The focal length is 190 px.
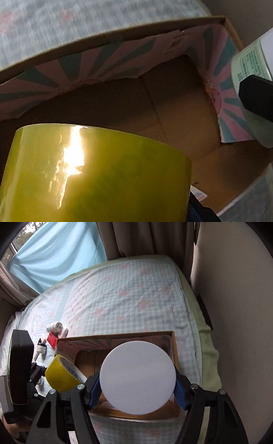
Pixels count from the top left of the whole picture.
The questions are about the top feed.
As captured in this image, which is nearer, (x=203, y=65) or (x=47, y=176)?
(x=47, y=176)

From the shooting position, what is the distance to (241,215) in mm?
219

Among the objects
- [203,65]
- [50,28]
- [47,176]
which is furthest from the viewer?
[203,65]

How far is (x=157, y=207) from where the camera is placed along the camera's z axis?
0.067 m

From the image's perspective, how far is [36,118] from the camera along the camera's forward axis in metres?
0.169

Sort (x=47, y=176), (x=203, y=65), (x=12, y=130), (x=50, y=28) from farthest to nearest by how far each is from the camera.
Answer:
(x=203, y=65) > (x=50, y=28) > (x=12, y=130) > (x=47, y=176)

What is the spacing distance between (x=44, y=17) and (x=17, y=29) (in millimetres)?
37

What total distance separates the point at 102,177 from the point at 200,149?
0.177 meters

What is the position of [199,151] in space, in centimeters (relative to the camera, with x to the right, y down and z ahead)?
(7.5, 4.4, 21.2)

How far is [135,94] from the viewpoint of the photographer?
0.658ft

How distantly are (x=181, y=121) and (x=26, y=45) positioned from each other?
19.5 cm

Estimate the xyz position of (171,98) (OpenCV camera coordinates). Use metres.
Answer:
(0.039, -0.014, 0.212)

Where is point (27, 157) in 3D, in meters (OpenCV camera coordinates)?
(-0.042, 0.018, 0.064)

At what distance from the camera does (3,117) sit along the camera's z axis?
0.494 feet

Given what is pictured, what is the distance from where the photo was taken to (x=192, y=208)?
0.088 m

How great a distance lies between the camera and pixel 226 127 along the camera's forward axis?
0.217 meters

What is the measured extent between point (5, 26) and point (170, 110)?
8.76 inches

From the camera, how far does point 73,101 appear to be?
0.593 ft

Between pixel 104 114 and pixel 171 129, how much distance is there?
0.075m

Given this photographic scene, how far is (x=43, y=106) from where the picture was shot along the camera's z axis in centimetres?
17.2

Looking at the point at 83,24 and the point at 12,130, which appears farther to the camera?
the point at 83,24

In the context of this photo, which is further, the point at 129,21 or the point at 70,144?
the point at 129,21

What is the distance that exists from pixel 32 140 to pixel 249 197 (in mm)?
287
